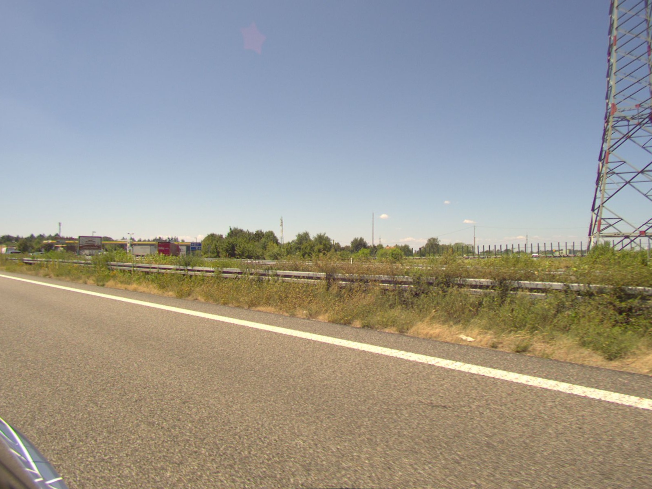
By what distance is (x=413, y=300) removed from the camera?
8.20 m

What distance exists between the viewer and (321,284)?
32.1 ft

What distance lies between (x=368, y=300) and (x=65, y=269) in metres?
20.3

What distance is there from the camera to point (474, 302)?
734cm

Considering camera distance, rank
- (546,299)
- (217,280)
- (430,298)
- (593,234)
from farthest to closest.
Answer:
(593,234) → (217,280) → (430,298) → (546,299)

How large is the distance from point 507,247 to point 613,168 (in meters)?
17.3

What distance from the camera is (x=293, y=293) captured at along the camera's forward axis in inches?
405

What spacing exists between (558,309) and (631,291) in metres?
1.04

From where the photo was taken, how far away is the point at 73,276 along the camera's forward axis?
68.0 feet

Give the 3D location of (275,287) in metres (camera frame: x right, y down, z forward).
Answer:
(-1.32, 1.11, 10.76)

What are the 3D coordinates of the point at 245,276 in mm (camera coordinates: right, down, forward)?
(-2447, 952, 12550)

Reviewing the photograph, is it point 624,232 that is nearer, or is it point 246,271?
point 246,271

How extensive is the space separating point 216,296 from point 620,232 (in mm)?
50840

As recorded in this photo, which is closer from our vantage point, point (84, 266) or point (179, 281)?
point (179, 281)

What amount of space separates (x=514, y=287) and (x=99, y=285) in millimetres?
16124

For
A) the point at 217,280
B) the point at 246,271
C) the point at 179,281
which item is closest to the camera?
the point at 246,271

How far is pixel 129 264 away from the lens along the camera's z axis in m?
18.7

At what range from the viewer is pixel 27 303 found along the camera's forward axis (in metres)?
11.7

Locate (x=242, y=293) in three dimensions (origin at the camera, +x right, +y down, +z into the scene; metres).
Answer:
(-2.23, 1.27, 11.03)

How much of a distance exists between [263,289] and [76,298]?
19.2 feet

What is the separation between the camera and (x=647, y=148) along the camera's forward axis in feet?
165

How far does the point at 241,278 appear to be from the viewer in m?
12.6

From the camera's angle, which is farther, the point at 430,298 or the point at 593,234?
the point at 593,234
